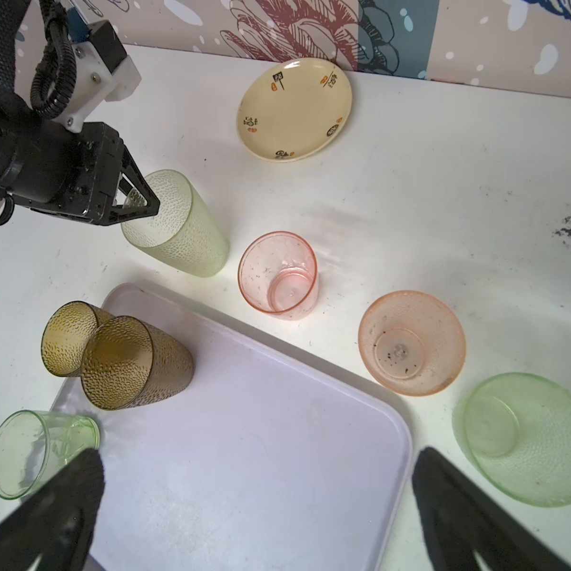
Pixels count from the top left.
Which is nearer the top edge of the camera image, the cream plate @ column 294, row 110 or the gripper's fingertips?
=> The cream plate @ column 294, row 110.
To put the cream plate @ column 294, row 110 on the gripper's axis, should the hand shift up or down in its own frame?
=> Up.
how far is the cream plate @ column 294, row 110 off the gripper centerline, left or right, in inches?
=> 1.7 inches right.
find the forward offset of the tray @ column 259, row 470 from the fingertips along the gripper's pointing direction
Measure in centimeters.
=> 14.2 centimeters.
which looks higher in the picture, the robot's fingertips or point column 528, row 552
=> The robot's fingertips.
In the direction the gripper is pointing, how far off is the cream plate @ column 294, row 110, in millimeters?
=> 420 millimeters.
